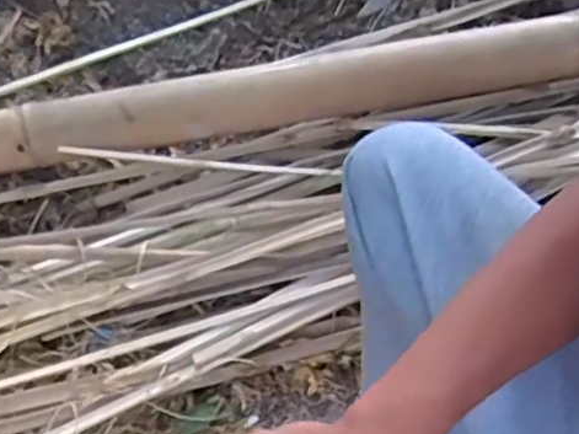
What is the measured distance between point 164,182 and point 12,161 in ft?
0.608

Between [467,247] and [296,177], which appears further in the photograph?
[296,177]

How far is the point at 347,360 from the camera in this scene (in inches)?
35.16

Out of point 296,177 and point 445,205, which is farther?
point 296,177

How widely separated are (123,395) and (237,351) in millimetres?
133

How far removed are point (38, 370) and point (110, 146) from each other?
0.288m

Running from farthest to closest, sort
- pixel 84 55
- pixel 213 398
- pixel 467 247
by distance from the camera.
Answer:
1. pixel 84 55
2. pixel 213 398
3. pixel 467 247

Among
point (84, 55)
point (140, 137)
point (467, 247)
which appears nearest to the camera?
point (467, 247)

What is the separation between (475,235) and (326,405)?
379 mm

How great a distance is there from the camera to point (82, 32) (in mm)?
1206

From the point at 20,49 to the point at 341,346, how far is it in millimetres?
675

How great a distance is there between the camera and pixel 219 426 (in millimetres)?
862

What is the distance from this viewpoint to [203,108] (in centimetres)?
99.7

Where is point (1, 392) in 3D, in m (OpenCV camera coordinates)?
(-0.316, 0.195, 0.883)

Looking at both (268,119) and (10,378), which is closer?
(10,378)

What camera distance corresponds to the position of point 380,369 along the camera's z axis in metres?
0.603

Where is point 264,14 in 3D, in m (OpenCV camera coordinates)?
(-0.037, -0.320, 1.224)

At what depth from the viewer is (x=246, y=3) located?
3.968 feet

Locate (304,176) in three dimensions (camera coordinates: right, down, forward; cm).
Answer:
(1.9, -5.1, 97.1)

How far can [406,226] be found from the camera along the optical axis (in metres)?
0.578

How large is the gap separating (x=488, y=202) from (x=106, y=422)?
1.702ft

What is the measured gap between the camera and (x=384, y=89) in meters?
1.000

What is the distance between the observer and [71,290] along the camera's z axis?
3.022 ft
